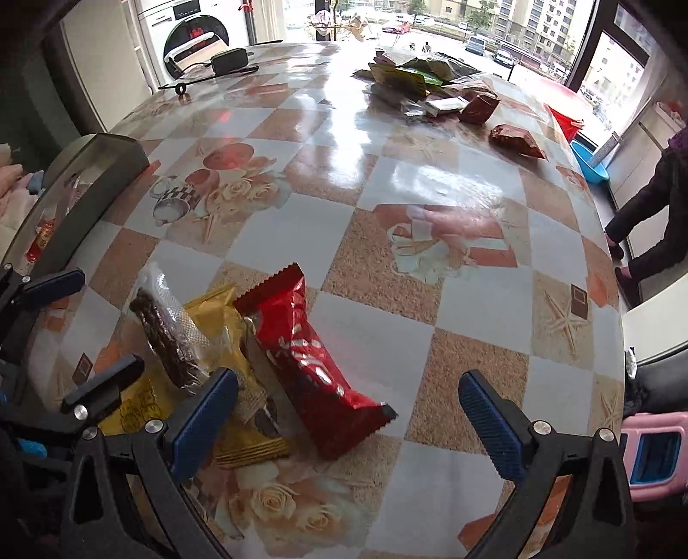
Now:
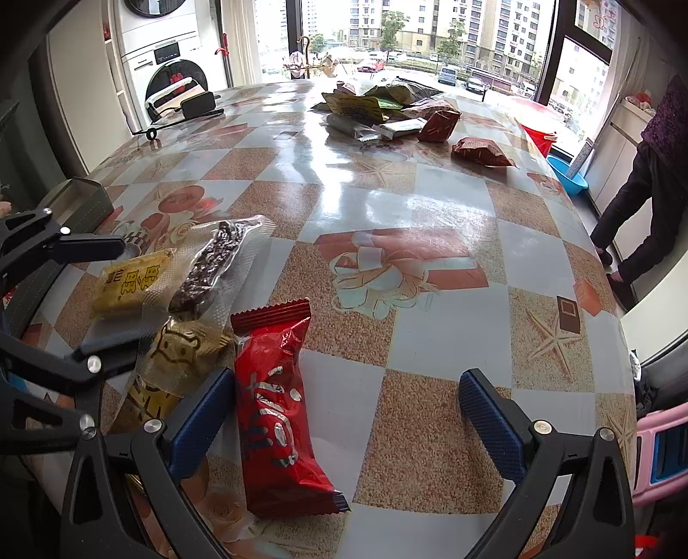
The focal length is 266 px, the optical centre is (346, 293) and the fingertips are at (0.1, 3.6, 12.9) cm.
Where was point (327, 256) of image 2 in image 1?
[385, 225]
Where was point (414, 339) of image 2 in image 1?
[458, 304]
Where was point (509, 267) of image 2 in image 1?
[535, 253]
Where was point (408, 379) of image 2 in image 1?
[452, 338]
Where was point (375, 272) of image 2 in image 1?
[427, 243]
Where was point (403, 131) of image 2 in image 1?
[446, 110]
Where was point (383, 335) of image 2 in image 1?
[433, 298]
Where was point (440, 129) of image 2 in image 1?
[481, 113]
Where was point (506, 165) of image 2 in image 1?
[538, 157]
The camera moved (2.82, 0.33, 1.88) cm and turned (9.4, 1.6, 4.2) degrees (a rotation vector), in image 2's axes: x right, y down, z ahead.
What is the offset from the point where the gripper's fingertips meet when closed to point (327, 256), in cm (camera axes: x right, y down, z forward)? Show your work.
Match in image 1: (385, 225)
Lens distortion: small
With the camera's turn undone = (385, 225) rotated by (-9.4, -1.6, -4.2) degrees = (373, 268)
Shift in x = 373 − 327 = 46 px
Pixels from centre = 373 − 346 = 27 px
Depth = (focal length × move right − pixels from centre × move ahead) / shift = (266 × 2.82 − 27 × 1.88) / 46 = (750.12 − 50.76) / 46 = 699.36 / 46 = 15.2 cm
Right of the camera = (x − centre x) × depth / focal length = (327 − 346) × 15.2 / 266 = -1.1 cm
Down from the camera = (y − centre y) × depth / focal length = (256 − 293) × 15.2 / 266 = -2.1 cm
From the fingertips = (right, down, depth) − fingertips = (-1.1, -2.1, 15.2) − (0.1, 3.6, 12.9) = (-1.2, -5.7, 2.3) cm
If I closed now, would that point be between the fingertips? no
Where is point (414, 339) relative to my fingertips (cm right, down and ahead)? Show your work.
Match in image 1: (458, 304)
Lens distortion: too large to triangulate
Depth by eye ≈ 12.2 cm
Right of the camera = (x − centre x) × depth / focal length = (414 − 346) × 12.2 / 266 = 3.1 cm
Down from the camera = (y − centre y) × depth / focal length = (339 − 293) × 12.2 / 266 = 2.1 cm
From the fingertips = (right, down, depth) − fingertips = (3.1, 2.1, 12.2) − (0.1, 3.6, 12.9) = (3.0, -1.5, -0.7) cm
If I closed now, would that point be between the fingertips? maybe
